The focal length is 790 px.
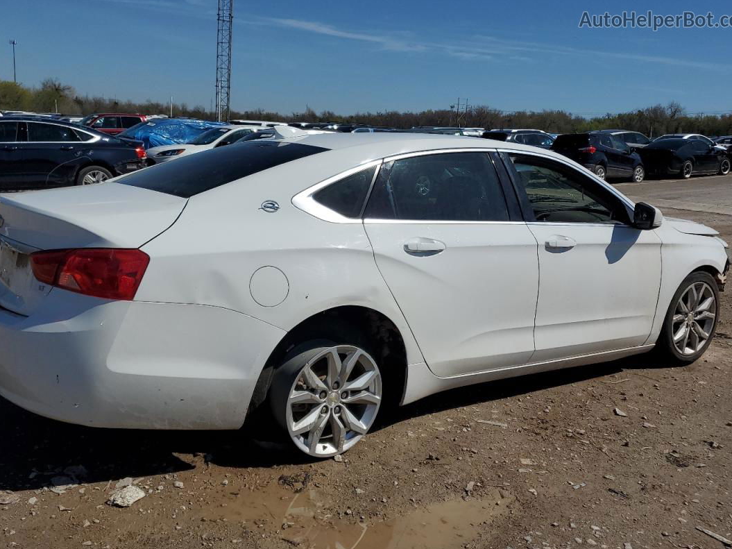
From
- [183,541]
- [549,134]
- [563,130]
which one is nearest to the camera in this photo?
[183,541]

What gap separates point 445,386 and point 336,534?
4.23ft

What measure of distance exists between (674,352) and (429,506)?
2.81m

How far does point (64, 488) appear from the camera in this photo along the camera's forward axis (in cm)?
363

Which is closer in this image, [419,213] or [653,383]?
[419,213]

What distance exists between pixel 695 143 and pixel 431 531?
2875 cm

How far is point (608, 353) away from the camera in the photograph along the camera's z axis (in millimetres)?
5199

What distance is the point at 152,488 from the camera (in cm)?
368

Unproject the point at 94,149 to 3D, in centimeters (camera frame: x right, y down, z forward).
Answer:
(-511, -235, 1481)

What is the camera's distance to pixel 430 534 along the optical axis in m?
3.41

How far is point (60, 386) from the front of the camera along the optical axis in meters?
3.31

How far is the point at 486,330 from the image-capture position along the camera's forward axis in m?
4.44

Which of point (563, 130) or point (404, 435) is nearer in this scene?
point (404, 435)

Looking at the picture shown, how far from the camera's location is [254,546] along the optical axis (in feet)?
10.6

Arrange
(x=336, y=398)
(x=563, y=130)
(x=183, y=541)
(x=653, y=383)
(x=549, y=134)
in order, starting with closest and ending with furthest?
(x=183, y=541)
(x=336, y=398)
(x=653, y=383)
(x=549, y=134)
(x=563, y=130)

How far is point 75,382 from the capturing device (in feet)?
10.8

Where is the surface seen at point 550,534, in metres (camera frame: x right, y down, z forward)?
(0.81, 1.14, 3.43)

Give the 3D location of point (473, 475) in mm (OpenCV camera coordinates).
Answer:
(548, 1023, 3984)

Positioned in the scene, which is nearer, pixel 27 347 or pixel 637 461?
pixel 27 347

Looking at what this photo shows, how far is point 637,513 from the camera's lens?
11.9 feet

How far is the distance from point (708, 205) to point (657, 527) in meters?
16.9

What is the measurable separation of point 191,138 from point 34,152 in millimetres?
8503

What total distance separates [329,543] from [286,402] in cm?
71
